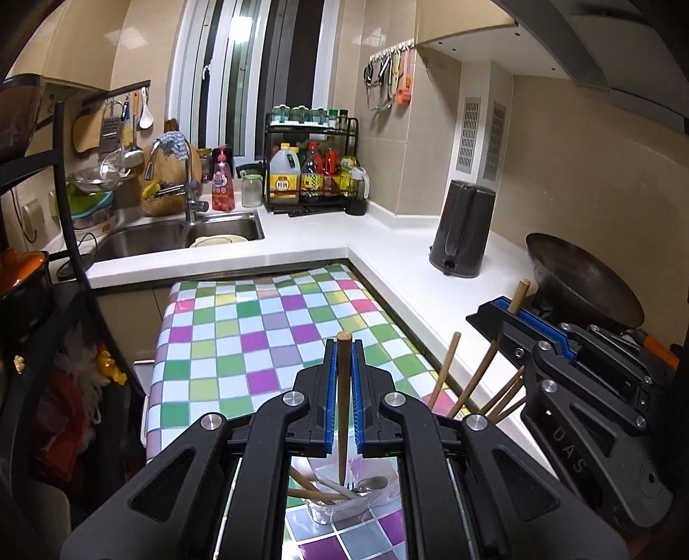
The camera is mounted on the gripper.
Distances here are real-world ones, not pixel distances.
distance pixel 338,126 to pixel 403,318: 922 millimeters
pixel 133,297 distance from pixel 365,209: 937 millimeters
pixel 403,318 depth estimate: 552 millimeters
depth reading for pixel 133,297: 591 millimeters
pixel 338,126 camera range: 1039 millimeters
